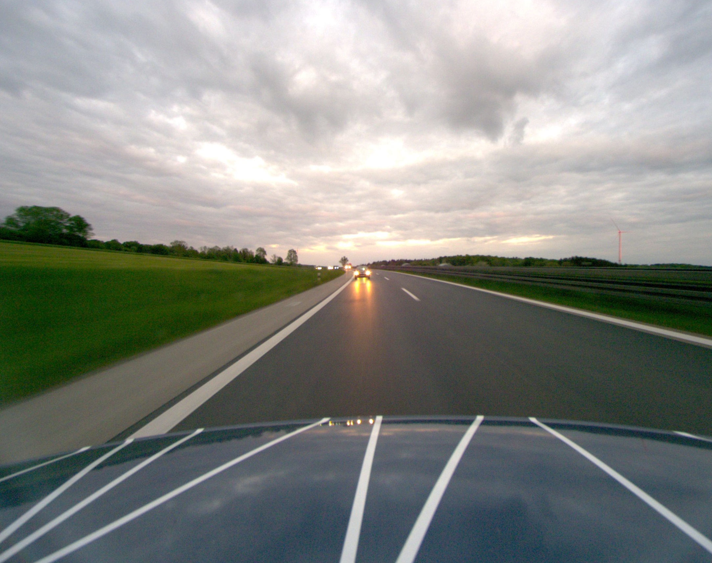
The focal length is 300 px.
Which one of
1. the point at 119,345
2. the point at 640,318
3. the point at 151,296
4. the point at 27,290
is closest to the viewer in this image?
the point at 119,345

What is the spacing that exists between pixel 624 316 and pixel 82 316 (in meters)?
13.8

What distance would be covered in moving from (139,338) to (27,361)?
1523 millimetres

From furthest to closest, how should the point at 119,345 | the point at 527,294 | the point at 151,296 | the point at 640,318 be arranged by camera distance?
the point at 527,294
the point at 151,296
the point at 640,318
the point at 119,345

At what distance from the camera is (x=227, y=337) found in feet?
25.0

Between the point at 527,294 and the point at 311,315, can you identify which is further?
the point at 527,294

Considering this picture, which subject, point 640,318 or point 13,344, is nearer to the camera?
point 13,344

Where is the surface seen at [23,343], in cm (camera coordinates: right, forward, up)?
(-623, 626, -115)

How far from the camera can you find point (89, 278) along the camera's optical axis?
448 inches

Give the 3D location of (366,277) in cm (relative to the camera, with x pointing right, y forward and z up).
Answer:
(132, 3340, 48)

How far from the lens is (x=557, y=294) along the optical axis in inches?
423

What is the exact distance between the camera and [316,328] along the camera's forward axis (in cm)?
830

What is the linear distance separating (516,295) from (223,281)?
15940 millimetres

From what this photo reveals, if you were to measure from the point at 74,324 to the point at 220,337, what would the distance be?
3441 mm

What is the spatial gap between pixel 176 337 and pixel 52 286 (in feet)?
18.3

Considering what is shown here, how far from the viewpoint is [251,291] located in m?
17.7

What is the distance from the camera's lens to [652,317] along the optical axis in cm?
686

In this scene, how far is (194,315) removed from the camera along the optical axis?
8.68m

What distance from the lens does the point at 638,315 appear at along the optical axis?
7.11 metres

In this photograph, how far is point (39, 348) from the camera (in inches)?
244

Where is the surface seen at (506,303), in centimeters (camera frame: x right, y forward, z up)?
(591, 1126, -84)

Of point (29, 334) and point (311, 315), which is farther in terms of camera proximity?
point (311, 315)

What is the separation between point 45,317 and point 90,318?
2.57 feet
